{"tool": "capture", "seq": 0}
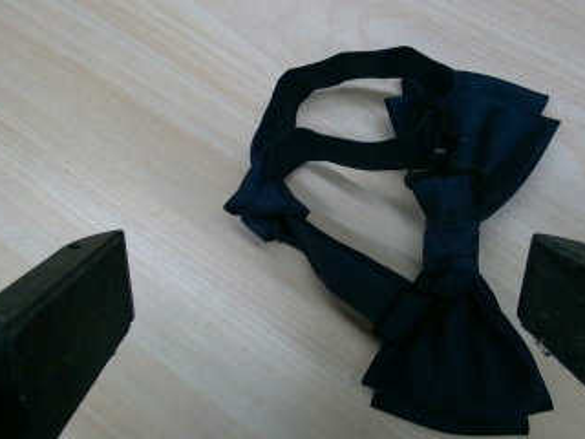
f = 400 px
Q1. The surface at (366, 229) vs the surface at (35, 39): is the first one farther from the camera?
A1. Nope.

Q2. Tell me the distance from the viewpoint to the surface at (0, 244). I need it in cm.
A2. 16.7 cm.

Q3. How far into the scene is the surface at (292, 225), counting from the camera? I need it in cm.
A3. Somewhere near 13.5 cm.

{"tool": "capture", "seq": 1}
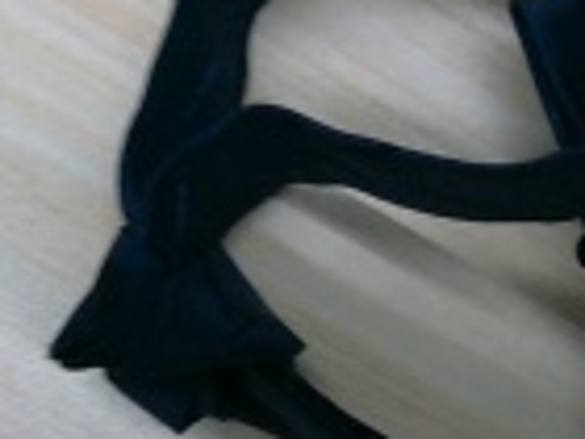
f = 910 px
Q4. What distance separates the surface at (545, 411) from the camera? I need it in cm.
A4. Roughly 11.4 cm from the viewpoint.

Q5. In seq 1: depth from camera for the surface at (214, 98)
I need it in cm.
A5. Around 10.9 cm.

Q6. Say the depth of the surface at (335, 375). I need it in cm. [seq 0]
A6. Roughly 14.3 cm.

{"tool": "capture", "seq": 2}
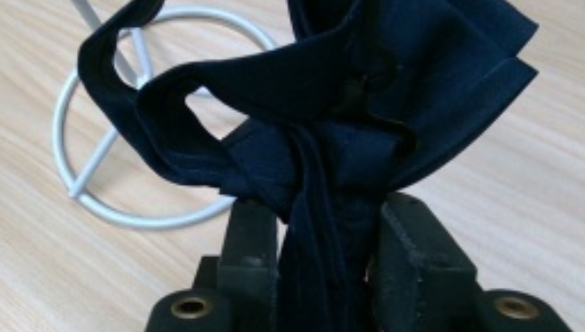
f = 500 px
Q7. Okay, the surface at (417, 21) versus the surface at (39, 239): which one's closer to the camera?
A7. the surface at (417, 21)

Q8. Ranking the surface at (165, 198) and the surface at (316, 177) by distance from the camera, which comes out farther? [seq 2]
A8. My answer is the surface at (165, 198).

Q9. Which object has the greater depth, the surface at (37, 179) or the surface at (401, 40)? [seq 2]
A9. The surface at (37, 179).

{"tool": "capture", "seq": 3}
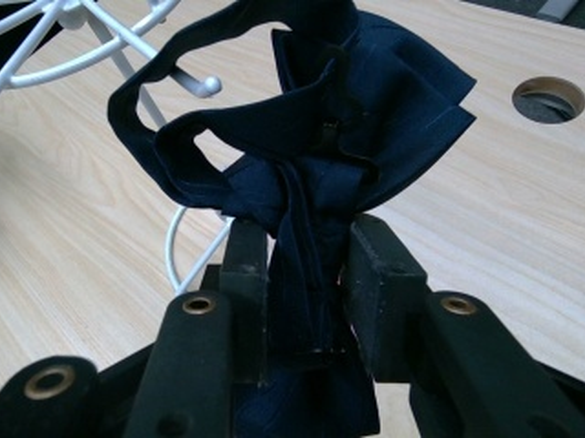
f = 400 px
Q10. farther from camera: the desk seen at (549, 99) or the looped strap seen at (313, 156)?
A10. The desk sits farther back.

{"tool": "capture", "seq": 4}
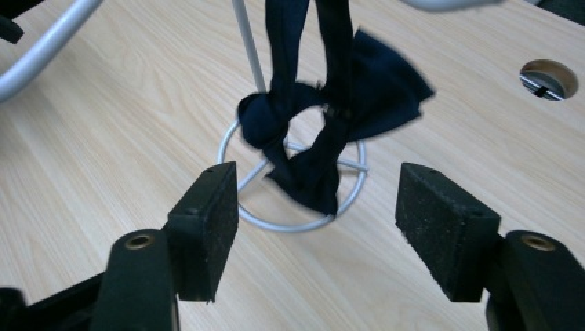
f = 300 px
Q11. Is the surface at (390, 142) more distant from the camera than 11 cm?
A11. Yep.

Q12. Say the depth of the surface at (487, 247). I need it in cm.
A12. Depth: 6.9 cm.

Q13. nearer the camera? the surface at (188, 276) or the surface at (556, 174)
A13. The surface at (188, 276) sits closer.

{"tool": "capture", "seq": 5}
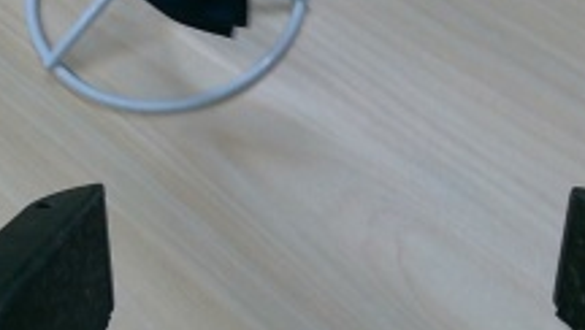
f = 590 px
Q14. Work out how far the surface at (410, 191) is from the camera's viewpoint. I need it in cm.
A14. The depth is 25.0 cm.

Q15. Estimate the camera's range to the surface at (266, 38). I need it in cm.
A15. 27.7 cm, roughly.

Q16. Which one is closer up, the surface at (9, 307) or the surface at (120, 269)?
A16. It's the surface at (9, 307).

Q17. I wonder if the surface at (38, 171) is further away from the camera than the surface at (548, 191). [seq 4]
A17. Yep.

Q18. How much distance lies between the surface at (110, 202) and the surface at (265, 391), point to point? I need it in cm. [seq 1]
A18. I'd say 3.4 cm.

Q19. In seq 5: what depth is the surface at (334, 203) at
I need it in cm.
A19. 24.8 cm or so.

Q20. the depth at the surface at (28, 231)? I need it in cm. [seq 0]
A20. Roughly 16.5 cm from the viewpoint.

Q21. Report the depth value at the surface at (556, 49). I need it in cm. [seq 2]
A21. Its depth is about 26.4 cm.

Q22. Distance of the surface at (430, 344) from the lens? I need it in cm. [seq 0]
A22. Its depth is about 12.7 cm.

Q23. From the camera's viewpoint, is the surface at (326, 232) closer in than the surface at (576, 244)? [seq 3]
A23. Yep.

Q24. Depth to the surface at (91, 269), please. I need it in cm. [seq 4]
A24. Close to 25.2 cm.

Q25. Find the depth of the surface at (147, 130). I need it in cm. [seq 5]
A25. 26.0 cm, roughly.

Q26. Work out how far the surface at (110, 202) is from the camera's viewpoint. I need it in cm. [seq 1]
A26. Looks like 12.0 cm.

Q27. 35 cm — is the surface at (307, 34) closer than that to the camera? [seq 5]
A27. Yep.

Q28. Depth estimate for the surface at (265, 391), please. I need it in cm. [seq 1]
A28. 10.5 cm or so.

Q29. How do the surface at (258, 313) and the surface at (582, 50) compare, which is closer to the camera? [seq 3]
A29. The nearer one is the surface at (258, 313).

